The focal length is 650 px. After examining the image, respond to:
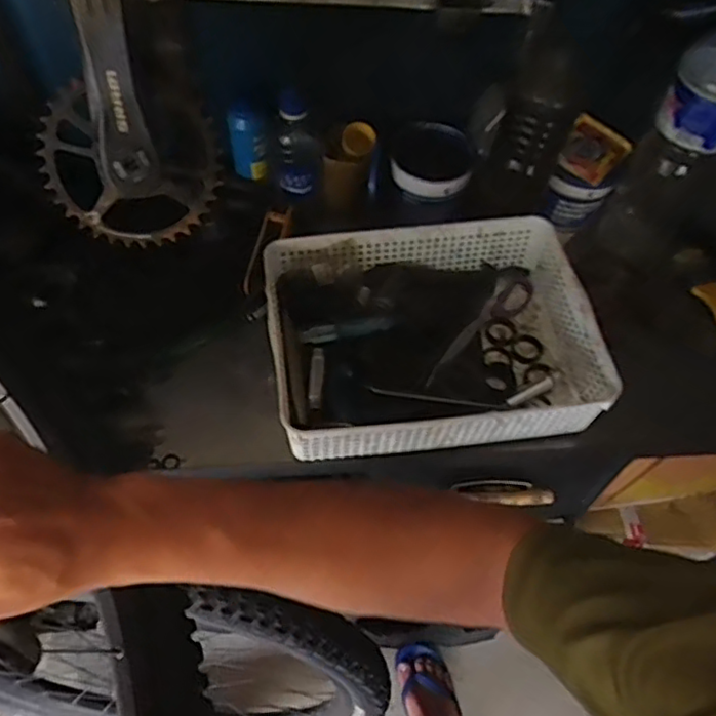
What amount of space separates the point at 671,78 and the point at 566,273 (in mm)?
215

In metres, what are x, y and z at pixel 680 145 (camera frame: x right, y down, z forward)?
(0.336, -0.222, 0.678)

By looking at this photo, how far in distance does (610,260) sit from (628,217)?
0.405 feet

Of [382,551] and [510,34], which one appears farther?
[510,34]

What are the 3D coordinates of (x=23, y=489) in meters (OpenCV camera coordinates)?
(-0.166, 0.065, 0.323)

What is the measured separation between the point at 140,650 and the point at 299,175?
54.3 cm

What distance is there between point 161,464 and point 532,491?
41.5 cm

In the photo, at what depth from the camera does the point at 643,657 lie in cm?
29.2

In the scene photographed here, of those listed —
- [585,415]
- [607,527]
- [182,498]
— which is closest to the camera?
[182,498]

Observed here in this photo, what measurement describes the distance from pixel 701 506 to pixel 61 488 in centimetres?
102.6

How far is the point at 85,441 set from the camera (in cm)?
58.9

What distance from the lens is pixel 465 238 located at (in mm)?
752

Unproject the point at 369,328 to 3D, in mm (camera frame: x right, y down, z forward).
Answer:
(13, -33, 727)

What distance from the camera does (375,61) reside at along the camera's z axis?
0.739 metres

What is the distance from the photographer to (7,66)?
73.1 centimetres

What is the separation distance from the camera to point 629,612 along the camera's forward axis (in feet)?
0.999

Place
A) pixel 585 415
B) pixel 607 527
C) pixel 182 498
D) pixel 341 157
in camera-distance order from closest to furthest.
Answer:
pixel 182 498 < pixel 585 415 < pixel 341 157 < pixel 607 527

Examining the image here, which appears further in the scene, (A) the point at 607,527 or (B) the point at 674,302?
(A) the point at 607,527

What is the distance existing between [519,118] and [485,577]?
49.4cm

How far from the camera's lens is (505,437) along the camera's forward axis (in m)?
0.651

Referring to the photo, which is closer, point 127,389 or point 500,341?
point 127,389

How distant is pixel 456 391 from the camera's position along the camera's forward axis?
2.262ft

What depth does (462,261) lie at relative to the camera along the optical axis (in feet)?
2.568
